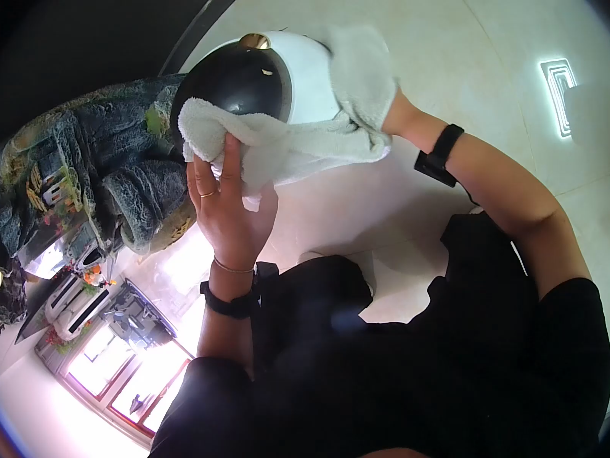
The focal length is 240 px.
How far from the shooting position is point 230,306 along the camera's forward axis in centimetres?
28.3

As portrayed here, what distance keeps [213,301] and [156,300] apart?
4.230m

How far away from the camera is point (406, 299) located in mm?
709

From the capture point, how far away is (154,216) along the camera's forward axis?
349mm

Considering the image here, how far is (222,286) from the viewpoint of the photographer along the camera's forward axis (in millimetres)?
271

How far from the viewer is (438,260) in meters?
0.566

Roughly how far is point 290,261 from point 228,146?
0.617 metres

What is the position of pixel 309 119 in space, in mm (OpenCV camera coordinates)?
(5, -130, 257)

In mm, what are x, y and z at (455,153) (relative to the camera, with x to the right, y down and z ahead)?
(169, -86, 215)

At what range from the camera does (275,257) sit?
820mm

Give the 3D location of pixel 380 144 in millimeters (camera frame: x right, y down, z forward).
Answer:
(107, -122, 309)

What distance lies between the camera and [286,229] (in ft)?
2.555

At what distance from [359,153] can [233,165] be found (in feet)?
0.503

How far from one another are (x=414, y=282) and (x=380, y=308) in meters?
0.178

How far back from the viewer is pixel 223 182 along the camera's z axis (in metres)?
0.220

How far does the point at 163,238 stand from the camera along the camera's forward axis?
50.7cm
